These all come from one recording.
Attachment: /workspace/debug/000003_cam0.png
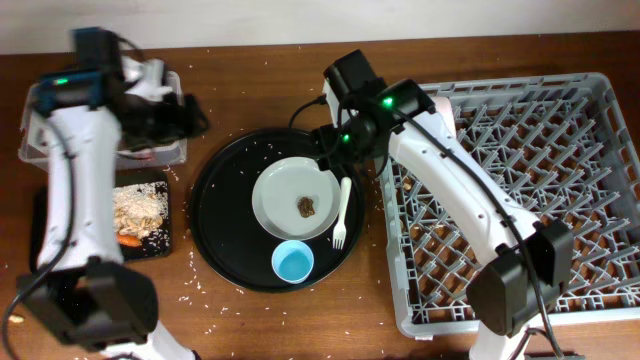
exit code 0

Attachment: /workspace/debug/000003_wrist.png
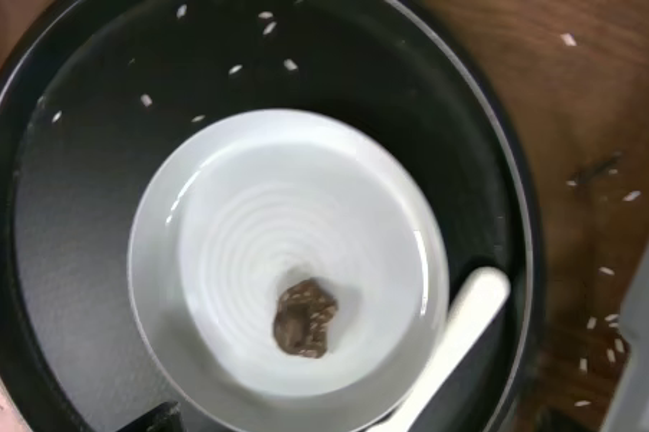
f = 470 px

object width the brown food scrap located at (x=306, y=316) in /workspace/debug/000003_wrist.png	2.9 cm
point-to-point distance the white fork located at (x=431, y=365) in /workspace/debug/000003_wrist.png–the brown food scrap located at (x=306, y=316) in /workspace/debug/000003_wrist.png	7.3 cm
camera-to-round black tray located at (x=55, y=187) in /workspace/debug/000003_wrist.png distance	30.5 cm
